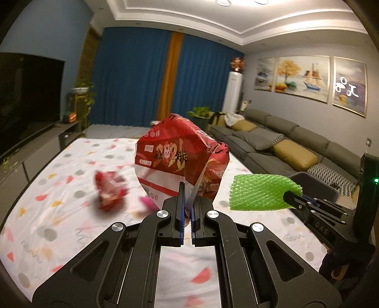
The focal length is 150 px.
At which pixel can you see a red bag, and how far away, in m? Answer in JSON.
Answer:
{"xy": [179, 156], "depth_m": 0.128}

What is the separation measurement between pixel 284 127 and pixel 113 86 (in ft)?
11.117

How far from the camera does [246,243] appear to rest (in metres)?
0.060

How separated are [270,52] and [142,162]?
3.452 meters

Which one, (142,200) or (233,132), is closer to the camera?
(142,200)

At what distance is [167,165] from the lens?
136mm

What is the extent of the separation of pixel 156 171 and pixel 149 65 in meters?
3.265

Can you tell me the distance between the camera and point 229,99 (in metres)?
3.187

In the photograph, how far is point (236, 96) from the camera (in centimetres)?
313.5

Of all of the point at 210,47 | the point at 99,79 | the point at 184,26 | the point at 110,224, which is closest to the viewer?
the point at 110,224

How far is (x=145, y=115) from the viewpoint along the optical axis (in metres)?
3.106

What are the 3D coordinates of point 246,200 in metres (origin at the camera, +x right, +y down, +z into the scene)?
(0.084, 0.071, 0.187)

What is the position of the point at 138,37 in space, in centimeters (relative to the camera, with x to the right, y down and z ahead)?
(-109.5, -250.4, 234.5)

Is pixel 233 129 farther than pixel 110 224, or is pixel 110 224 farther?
pixel 233 129

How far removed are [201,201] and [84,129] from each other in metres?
2.565

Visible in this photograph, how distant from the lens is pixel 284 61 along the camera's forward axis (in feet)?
6.132

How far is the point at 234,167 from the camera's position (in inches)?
22.32

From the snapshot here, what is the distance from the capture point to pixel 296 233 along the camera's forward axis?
247 mm
